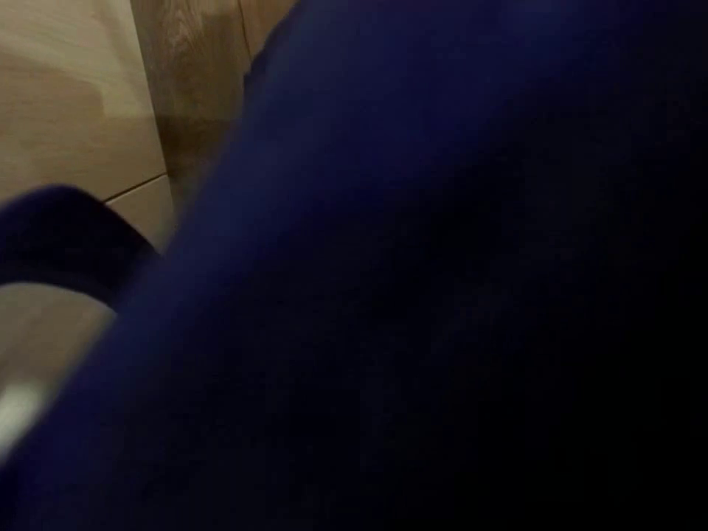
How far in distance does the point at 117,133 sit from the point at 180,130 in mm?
275

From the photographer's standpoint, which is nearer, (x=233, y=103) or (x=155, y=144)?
(x=155, y=144)

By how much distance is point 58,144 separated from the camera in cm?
52.1

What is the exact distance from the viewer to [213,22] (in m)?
0.924

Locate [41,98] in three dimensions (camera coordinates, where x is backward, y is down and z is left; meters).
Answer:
(-0.500, -0.153, 0.285)

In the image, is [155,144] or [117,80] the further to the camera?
[155,144]

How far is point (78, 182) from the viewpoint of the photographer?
55.4 centimetres

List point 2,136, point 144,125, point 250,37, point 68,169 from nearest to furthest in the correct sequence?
point 2,136 → point 68,169 → point 144,125 → point 250,37

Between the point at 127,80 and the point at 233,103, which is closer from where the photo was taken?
the point at 127,80

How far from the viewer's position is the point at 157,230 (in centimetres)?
82.0

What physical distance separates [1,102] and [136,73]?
1.383 ft

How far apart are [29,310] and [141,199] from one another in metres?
0.371

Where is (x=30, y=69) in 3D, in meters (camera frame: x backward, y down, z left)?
(-0.488, -0.175, 0.288)

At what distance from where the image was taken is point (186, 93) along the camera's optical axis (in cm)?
94.8

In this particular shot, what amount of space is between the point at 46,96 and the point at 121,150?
0.192m

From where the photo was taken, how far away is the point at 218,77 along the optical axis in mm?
949

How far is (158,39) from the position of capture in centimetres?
91.6

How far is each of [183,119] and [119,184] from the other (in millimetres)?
322

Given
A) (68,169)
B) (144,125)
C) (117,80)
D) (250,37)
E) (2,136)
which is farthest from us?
(250,37)

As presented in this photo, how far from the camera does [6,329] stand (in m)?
0.390

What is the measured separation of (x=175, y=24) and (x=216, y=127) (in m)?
0.175

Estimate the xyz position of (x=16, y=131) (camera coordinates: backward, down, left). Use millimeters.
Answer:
(-449, -110, 276)

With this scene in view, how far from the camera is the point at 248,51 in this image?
944mm
